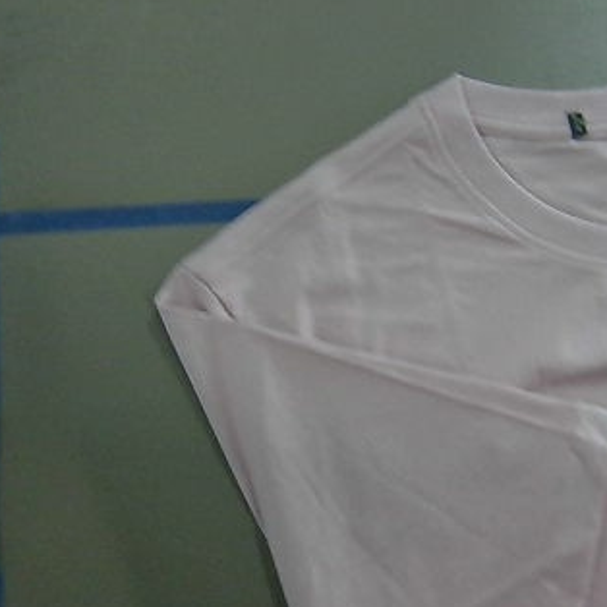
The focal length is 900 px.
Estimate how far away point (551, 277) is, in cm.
40.5
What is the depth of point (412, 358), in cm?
39.1
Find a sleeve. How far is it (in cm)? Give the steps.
Pixel: (428, 503)
Opposite edges: (266, 535), (603, 410)
Size in the image = √((603 − 266)² + (535 − 410)²) = 359 px
True size ≈ 15.4 cm
Distance from the camera = focal length × true size ÷ size in the image = 900 × 15.4 ÷ 359 = 38.6 cm
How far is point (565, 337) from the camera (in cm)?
39.9
